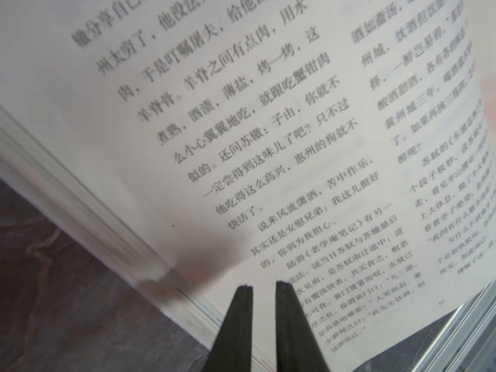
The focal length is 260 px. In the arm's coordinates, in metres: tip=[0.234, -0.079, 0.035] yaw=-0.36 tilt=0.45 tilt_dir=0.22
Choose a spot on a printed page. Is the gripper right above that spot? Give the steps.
Printed page: pixel (237, 65)
Where the gripper would land: (249, 263)
Error right in the image ≈ -0.007 m
Error up in the image ≈ 0.075 m
Image right, in the arm's axes = (cos(yaw), sin(yaw)) = (cos(-0.36), sin(-0.36)) = (0.936, -0.352)
Image up, in the arm's axes = (-sin(yaw), cos(yaw)) = (0.352, 0.936)
Move = error right · image right + error up · image up = -0.007 · (0.936, -0.352) + 0.075 · (0.352, 0.936) = (0.020, 0.073) m
Goal = tip + move = (0.234, -0.079) + (0.020, 0.073) = (0.254, -0.006) m
Length of the move = √(0.020² + 0.073²) = 0.076 m
Lined up (within 0.02 m)? 0.076 ≥ 0.02, so no
